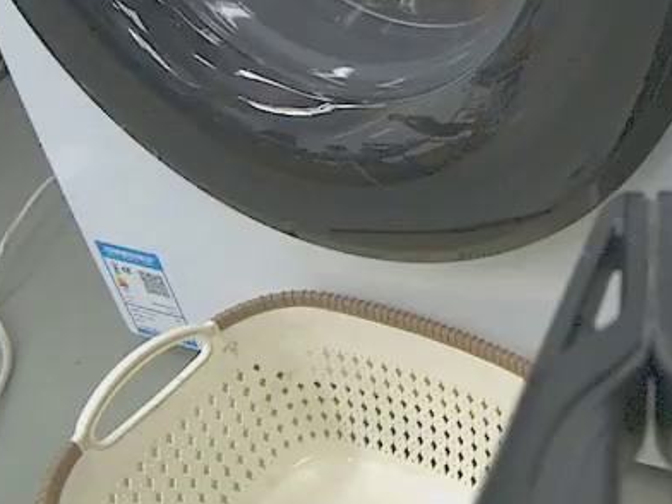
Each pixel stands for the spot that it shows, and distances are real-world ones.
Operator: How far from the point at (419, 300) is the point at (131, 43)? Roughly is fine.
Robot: 26 cm.
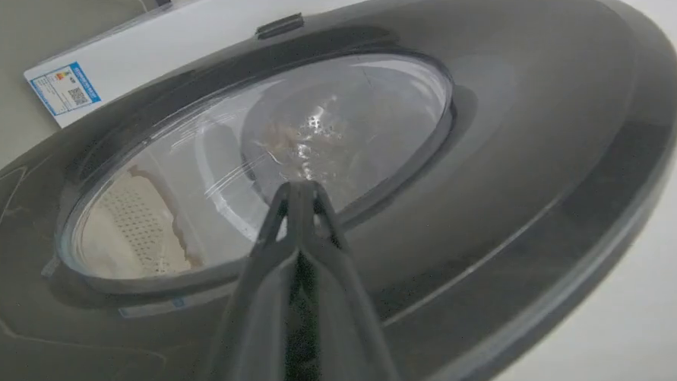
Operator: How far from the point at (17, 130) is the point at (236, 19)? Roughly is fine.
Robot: 41 cm.
